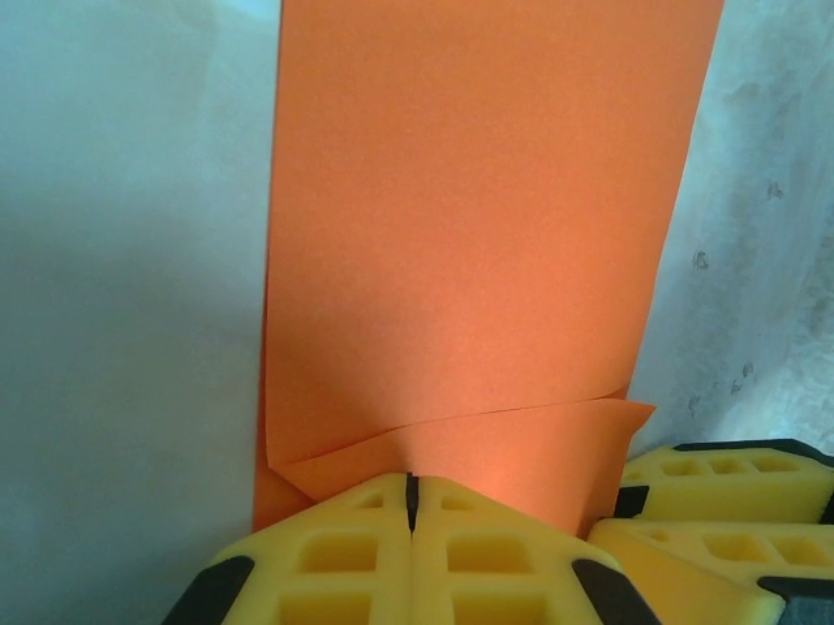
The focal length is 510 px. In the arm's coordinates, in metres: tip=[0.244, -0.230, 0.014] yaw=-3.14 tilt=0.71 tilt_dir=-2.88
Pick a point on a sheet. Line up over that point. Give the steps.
Sheet: pixel (482, 235)
Spot straight below the gripper: (402, 496)
Gap right in the picture ≈ 0.017 m
Gap up in the picture ≈ 0.048 m
Picture right, in the arm's axes = (cos(yaw), sin(yaw)) = (cos(-3.14), sin(-3.14)) = (-1.000, -0.002)
Picture up, in the arm's axes = (-sin(yaw), cos(yaw)) = (0.002, -1.000)
Move = gap right × picture right + gap up × picture up = 0.017 × (-1.000, -0.002) + 0.048 × (0.002, -1.000) = (-0.017, -0.048) m
New position = tip + move = (0.244, -0.230) + (-0.017, -0.048) = (0.227, -0.278) m
Length of the move = √((-0.017)² + (-0.048)²) = 0.051 m
Lined up to begin with (within 0.02 m)? 0.051 ≥ 0.02, so no
